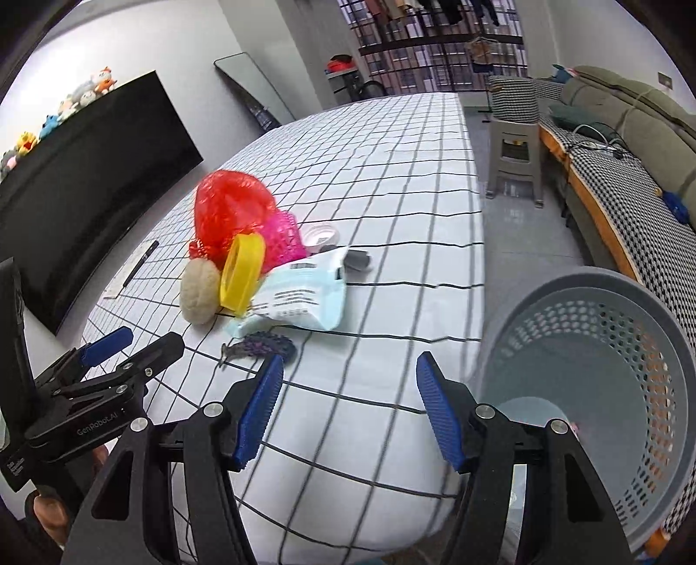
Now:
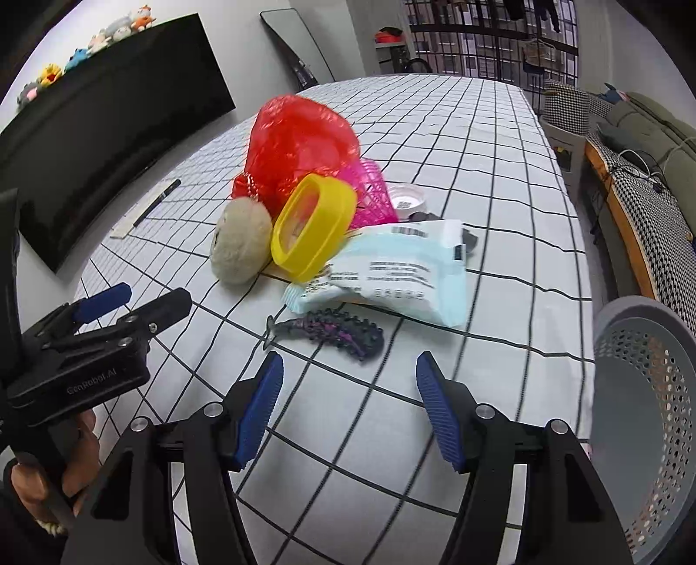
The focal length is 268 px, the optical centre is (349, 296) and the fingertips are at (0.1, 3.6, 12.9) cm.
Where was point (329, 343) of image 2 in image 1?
[261, 357]
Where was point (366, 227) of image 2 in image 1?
[276, 267]
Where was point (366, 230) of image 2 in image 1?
[274, 270]
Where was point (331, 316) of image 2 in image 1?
[259, 336]
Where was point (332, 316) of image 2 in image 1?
[259, 336]
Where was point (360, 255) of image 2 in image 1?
[270, 289]
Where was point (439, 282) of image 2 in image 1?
[323, 299]
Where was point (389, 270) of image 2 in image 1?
[286, 297]
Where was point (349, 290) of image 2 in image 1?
[263, 316]
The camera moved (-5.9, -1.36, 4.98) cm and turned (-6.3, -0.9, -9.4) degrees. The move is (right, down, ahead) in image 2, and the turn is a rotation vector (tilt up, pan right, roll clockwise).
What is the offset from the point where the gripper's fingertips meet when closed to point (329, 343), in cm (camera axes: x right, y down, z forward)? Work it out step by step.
In image 1: (261, 357)
Lens distortion: too large to triangulate
Depth by eye: about 15.4 cm
Right of the camera = (x - centre x) * depth / focal length = (329 - 349) * 15.4 / 268 = -1.1 cm
Down from the camera = (y - centre y) * depth / focal length = (343 - 296) * 15.4 / 268 = 2.7 cm
Offset = (right, down, depth) - fingertips = (-1.1, 2.7, 15.4) - (0.1, 3.6, 12.9) = (-1.2, -0.9, 2.5) cm
Would closing now pinch that exact spot? no
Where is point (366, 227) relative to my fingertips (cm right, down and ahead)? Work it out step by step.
In image 1: (276, 267)
Lens distortion: small
With the camera's turn undone = (276, 267) rotated by (6.3, 0.9, 9.4) degrees = (287, 226)
Parallax in x = 287 - 366 = -79 px
Pixels from centre = 287 - 349 = -62 px
Depth = (focal length * move right - pixels from centre * move ahead) / parallax = (268 * (-5.9) - (-62) * 4.98) / (-79) = (-1581.2 - (-308.76)) / (-79) = -1272.44 / (-79) = 16.1 cm
Right of the camera: about 1.1 cm
Down from the camera: about -4.3 cm
Offset = (right, down, depth) - fingertips = (1.1, -4.3, 16.1) - (0.1, 3.6, 12.9) = (1.0, -7.9, 3.2) cm
Would closing now pinch that exact spot? no
